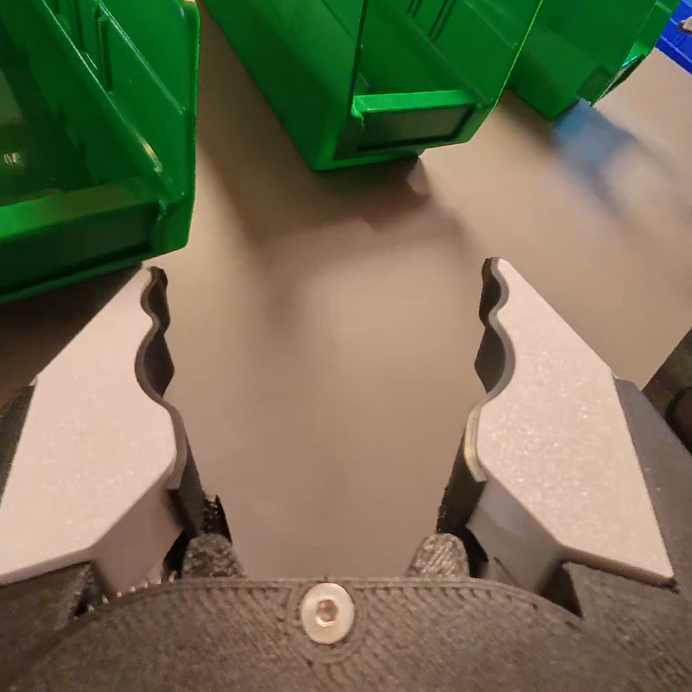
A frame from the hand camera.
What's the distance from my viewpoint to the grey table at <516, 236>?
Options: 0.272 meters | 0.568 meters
0.272 meters
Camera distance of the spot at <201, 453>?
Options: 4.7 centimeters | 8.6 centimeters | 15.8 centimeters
15.8 centimeters
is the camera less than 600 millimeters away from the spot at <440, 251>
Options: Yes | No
Yes
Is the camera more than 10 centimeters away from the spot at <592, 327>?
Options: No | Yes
Yes
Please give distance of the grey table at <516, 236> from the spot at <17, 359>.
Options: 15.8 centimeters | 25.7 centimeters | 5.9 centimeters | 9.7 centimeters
25.7 centimeters
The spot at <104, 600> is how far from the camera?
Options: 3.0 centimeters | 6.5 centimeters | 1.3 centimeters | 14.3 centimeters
6.5 centimeters
